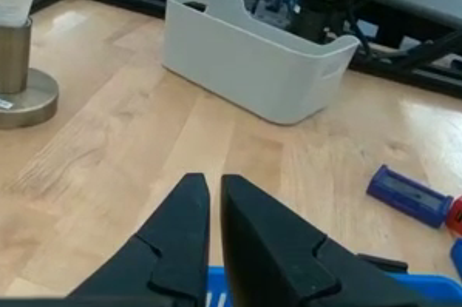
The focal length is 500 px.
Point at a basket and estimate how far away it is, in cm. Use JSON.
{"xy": [271, 70], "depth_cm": 50.0}
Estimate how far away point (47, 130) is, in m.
0.42
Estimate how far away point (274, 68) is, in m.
0.50
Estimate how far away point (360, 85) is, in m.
0.68
